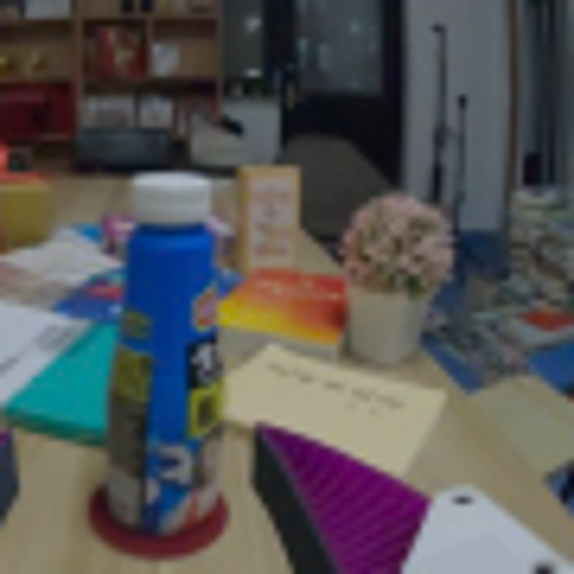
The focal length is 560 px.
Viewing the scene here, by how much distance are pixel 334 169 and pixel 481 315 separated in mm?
1206

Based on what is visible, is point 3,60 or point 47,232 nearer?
point 47,232

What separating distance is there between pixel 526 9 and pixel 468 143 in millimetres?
1109

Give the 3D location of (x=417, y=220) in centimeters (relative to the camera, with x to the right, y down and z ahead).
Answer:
(13.0, -6.1, 53.2)

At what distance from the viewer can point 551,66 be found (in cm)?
327.3

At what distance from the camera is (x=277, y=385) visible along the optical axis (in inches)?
19.08

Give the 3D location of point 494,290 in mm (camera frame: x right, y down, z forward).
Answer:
(1000, 39, 2526)

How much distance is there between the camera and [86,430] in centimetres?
39.2

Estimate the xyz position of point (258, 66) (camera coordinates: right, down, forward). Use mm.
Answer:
(-138, -1378, 3341)

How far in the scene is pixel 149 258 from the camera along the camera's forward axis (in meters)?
0.262

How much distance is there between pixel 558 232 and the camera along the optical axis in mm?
2066

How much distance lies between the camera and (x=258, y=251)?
0.816 metres

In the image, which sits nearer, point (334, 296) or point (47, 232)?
point (334, 296)

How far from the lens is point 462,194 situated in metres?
3.691

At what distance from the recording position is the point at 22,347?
1.609 feet

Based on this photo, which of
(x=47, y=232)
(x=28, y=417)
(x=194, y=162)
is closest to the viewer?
(x=28, y=417)

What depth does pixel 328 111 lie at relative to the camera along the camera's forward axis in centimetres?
353.3

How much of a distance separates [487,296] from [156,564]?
2520mm

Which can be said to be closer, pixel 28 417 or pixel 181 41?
pixel 28 417

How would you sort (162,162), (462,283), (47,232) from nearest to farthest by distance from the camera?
1. (47,232)
2. (162,162)
3. (462,283)

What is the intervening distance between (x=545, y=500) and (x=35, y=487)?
0.370m

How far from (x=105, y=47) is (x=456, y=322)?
2334mm

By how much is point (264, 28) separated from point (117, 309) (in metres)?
3.134
